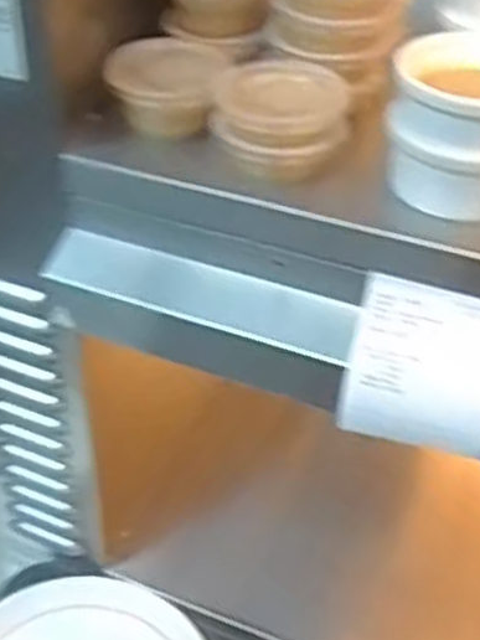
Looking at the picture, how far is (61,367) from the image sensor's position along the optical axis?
0.681 m

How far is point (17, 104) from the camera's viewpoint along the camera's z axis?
1.952 ft

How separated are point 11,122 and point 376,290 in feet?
0.849

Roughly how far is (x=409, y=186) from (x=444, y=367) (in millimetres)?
100

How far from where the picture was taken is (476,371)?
511 millimetres

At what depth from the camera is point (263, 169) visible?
53.9cm

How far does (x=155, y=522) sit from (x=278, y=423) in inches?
6.54

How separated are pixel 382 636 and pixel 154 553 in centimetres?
21.1

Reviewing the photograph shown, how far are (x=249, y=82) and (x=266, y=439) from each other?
19.74 inches

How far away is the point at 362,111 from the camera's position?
23.31 inches

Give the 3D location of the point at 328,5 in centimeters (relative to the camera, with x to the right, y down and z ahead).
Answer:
(5.0, -18.1, 55.7)

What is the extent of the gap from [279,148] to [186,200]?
5.9cm

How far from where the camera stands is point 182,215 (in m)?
0.551

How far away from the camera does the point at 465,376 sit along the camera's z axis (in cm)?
51.3

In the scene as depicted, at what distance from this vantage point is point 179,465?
3.108 ft

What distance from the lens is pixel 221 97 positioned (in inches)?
21.25

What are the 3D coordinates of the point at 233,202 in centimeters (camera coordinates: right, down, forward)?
(-0.4, -6.5, 53.3)

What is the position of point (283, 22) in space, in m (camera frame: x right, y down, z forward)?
(0.026, -0.180, 0.585)
